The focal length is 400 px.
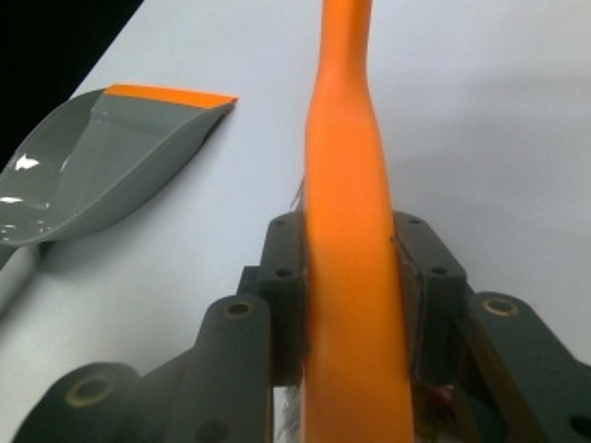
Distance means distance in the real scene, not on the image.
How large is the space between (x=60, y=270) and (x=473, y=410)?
27.1 cm

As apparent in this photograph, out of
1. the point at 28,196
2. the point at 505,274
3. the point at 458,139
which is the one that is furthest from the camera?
the point at 28,196

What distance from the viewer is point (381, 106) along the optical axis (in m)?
0.19

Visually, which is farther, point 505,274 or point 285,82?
point 285,82

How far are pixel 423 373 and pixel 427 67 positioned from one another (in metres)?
0.15

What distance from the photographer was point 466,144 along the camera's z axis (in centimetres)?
15.5

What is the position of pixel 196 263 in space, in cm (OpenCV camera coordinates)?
(-4.9, 2.1, 20.1)

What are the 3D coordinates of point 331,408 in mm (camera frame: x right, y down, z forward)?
(7, 35, 74)

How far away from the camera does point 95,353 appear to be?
0.21 metres

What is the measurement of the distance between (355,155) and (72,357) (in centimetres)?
20.0

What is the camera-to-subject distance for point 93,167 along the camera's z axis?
0.31 metres

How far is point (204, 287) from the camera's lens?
0.624 ft

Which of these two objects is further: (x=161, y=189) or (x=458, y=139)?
(x=161, y=189)

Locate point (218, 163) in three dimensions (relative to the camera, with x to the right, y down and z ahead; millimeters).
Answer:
(-44, -33, 232)

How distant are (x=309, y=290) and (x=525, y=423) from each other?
4.6 cm

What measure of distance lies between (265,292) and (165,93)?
0.882 feet

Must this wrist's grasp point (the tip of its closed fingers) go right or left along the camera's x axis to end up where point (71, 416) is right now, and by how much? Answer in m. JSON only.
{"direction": "left", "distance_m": 0.042}

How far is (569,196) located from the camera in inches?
4.98

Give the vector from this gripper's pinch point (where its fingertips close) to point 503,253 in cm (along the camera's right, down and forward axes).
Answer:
(5.6, 0.2, 1.7)

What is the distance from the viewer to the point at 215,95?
269 millimetres

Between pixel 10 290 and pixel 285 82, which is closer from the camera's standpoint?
pixel 285 82

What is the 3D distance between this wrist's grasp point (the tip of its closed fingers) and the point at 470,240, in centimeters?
5.4

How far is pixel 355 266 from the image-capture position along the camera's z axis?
0.09 metres

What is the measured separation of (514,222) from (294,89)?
0.472 feet

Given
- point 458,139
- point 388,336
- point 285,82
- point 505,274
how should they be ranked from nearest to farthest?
1. point 388,336
2. point 505,274
3. point 458,139
4. point 285,82

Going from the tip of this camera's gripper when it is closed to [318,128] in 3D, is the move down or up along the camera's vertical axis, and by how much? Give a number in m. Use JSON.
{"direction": "up", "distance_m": 0.031}

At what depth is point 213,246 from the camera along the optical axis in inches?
7.90
